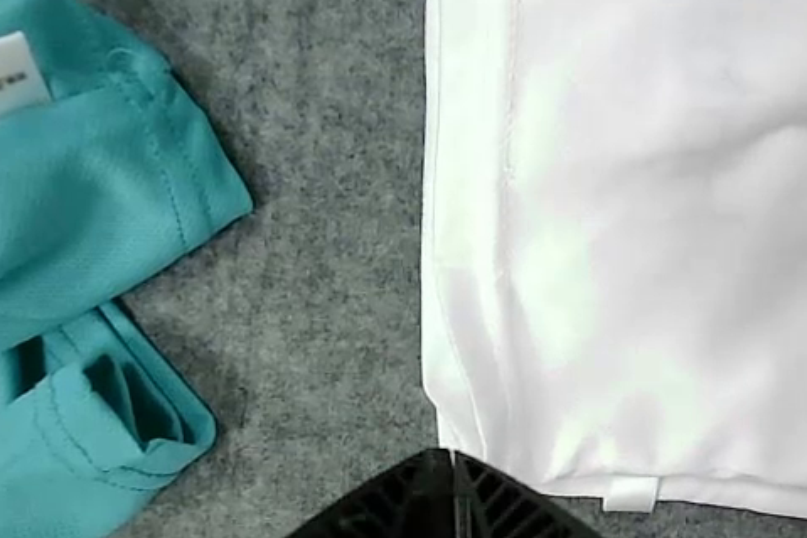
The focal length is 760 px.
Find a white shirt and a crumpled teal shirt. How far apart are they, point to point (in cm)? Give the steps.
White shirt: at (720, 236), depth ≈ 20.4 cm
Crumpled teal shirt: at (80, 272), depth ≈ 19.3 cm
Difference in the image plane ≈ 16.4 cm
Depth difference = 20.4 - 19.3 = 1.1 cm
Distance = √(difference in the image plane² + depth difference²) = √(16.4² + 1.1²) = 16.4 cm
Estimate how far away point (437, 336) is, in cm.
21.1
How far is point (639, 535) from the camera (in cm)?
22.7
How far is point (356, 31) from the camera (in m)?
0.194
